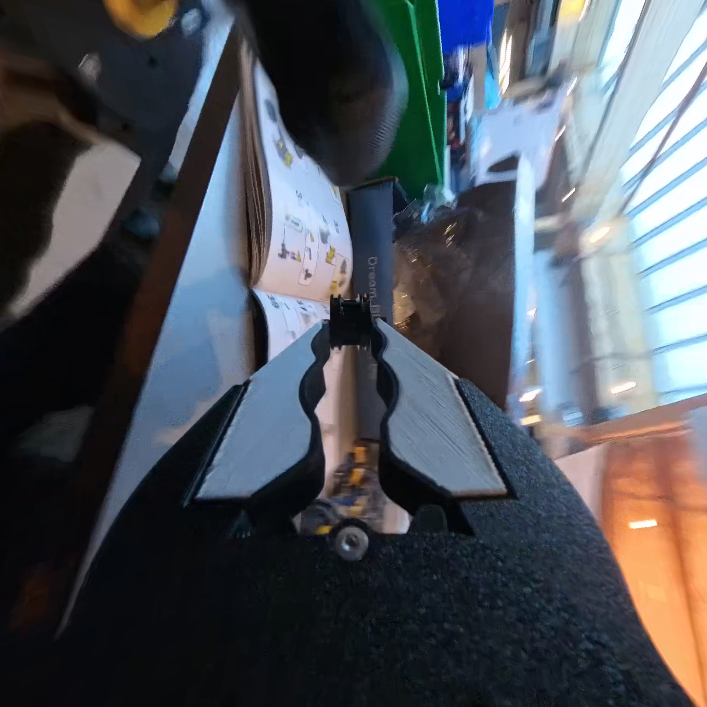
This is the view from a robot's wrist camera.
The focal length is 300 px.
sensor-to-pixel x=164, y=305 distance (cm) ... 15
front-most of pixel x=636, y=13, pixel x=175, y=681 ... pixel x=175, y=681
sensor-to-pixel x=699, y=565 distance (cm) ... 366
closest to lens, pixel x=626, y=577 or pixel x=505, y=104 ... pixel x=505, y=104
